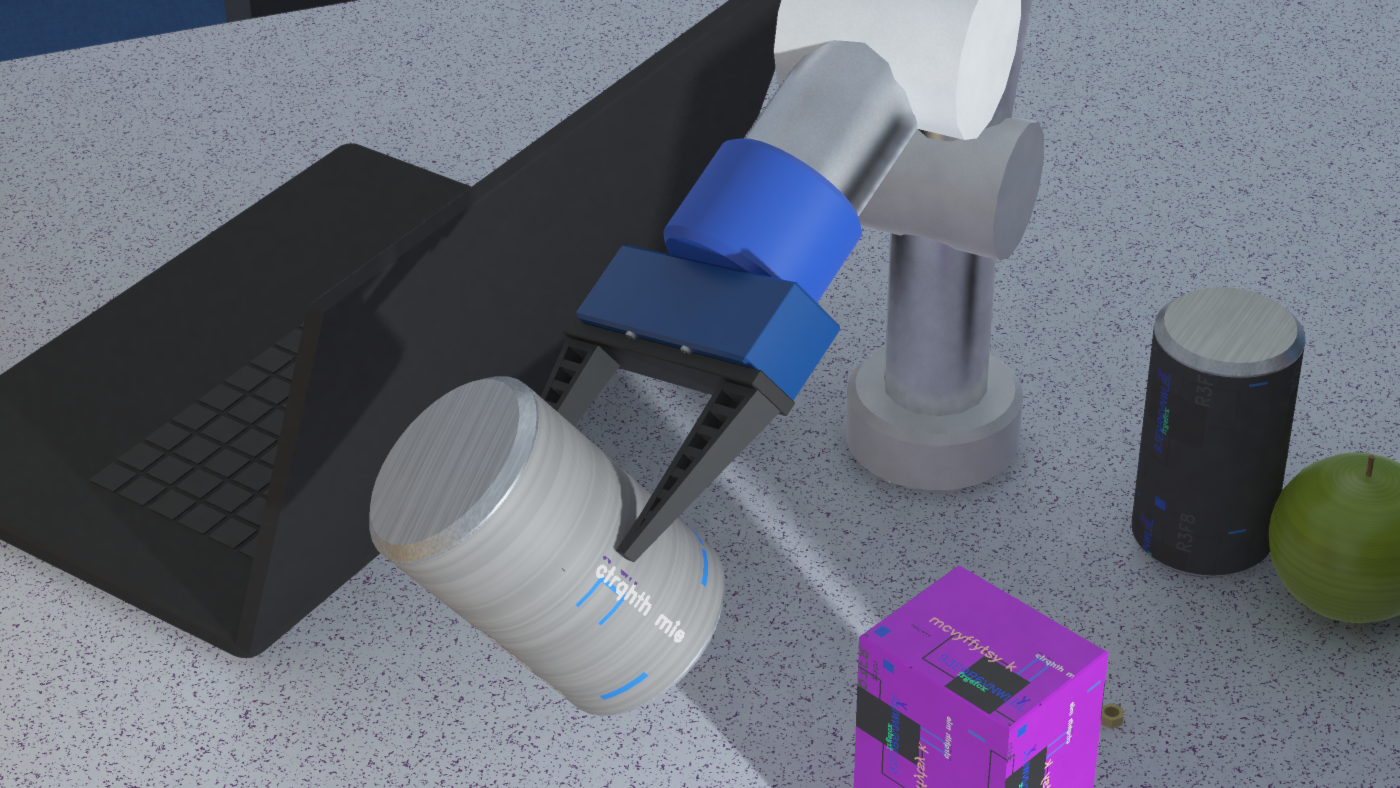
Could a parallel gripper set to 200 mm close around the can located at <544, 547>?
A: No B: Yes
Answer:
B
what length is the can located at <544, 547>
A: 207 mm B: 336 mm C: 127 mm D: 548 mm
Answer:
C
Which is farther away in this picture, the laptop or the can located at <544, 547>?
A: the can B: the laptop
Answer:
B
